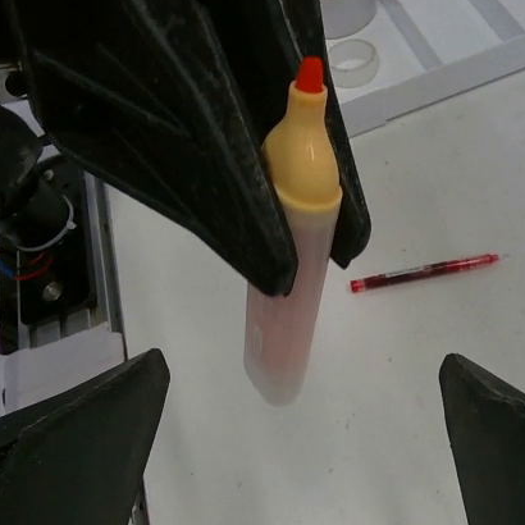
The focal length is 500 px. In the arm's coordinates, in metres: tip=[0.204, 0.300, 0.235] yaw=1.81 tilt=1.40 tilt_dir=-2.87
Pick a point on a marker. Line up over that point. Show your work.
Marker: pixel (296, 186)
Where the gripper would land: (302, 364)
Gap right in the image: about 0.011 m
Gap up in the image: about 0.015 m
Image right, in the arm's axes = (cos(yaw), sin(yaw)) = (cos(1.81), sin(1.81)) = (-0.237, 0.972)
Image up, in the arm's axes = (-sin(yaw), cos(yaw)) = (-0.972, -0.237)
Move = gap right * image right + gap up * image up = 0.011 * (-0.237, 0.972) + 0.015 * (-0.972, -0.237) = (-0.017, 0.007) m
Goal = tip + move = (0.204, 0.300) + (-0.017, 0.007) = (0.187, 0.307) m
Distance to move = sqrt((-0.017)^2 + 0.007^2) = 0.018 m
Lined up before moving (within 0.02 m)? 0.018 < 0.02, so yes
